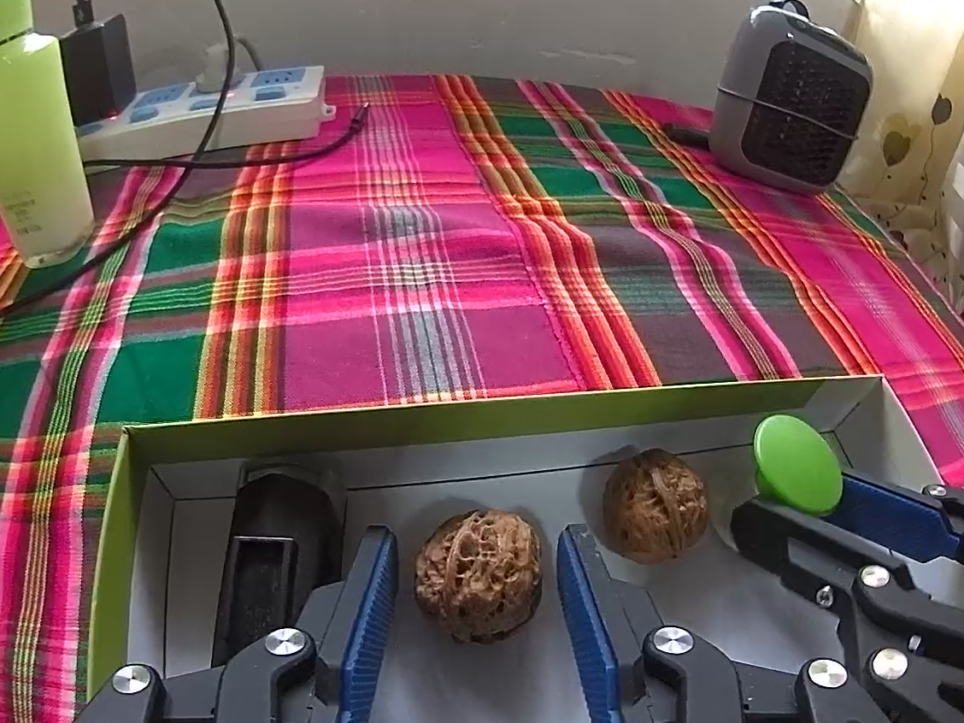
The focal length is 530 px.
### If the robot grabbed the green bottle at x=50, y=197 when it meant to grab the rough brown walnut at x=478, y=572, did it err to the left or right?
left

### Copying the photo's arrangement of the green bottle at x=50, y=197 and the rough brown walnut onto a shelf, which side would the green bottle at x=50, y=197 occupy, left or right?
left

